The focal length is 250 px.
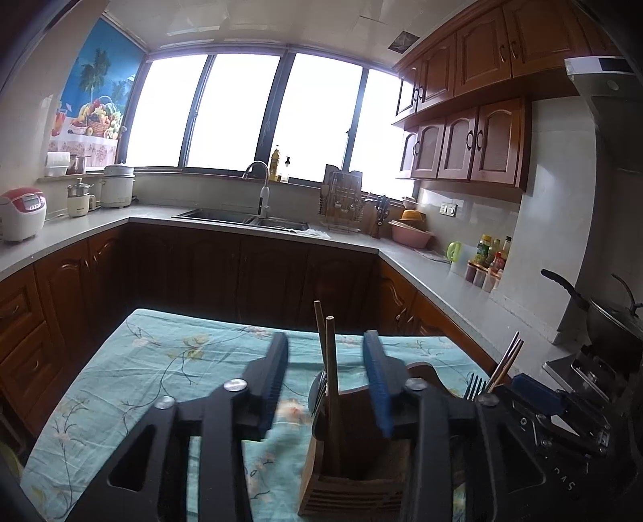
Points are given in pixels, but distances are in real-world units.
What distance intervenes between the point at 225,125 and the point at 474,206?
1.936 m

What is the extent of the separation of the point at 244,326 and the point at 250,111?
6.214 feet

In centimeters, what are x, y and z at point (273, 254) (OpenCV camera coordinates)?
(-27.4, -10.9, 129.8)

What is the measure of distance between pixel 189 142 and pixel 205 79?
596 mm

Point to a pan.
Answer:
(603,313)

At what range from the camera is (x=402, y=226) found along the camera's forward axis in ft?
5.798

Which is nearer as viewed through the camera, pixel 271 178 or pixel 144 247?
pixel 144 247

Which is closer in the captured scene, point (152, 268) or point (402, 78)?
point (152, 268)

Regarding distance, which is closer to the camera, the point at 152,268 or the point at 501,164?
the point at 501,164

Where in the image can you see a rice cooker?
(20, 213)

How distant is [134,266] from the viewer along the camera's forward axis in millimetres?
1171

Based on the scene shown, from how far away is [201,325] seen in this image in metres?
0.460

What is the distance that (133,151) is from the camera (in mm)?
1504

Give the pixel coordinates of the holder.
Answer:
[354, 482]

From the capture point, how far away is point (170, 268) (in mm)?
1221

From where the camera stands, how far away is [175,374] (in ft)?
1.045

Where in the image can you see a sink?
(241, 217)

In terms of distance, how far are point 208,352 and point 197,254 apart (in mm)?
996

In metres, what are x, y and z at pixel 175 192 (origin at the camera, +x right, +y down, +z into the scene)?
(-1.167, -0.638, 1.609)

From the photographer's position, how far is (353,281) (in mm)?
1417

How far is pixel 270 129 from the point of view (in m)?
1.732
